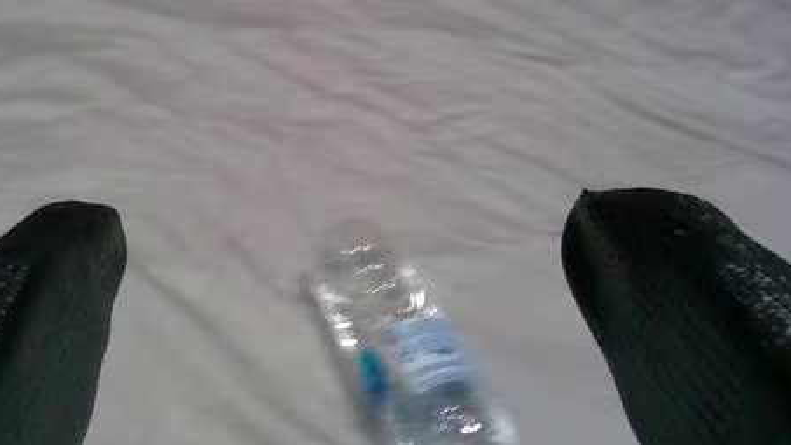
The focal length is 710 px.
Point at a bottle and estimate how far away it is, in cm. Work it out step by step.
Location: (426, 423)
Edges: (374, 443), (479, 380)
Size in pixels = sqrt((479 - 374)^2 + (443 - 380)^2) = 122 px
Real size: about 6.2 cm
Depth = focal length * real size / size in pixels = 710 * 6.2 / 122 = 36.1 cm
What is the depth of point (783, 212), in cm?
49.4
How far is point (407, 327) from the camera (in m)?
0.385
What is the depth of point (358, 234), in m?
0.472
